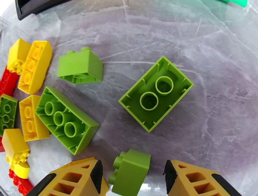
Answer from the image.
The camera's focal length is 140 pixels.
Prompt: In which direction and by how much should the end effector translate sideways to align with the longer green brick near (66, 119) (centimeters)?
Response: Left: 6 cm.

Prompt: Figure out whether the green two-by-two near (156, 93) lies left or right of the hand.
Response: Right.

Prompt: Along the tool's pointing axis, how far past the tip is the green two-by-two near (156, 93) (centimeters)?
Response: 3 cm.

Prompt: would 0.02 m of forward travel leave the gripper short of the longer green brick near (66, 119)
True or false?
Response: True.

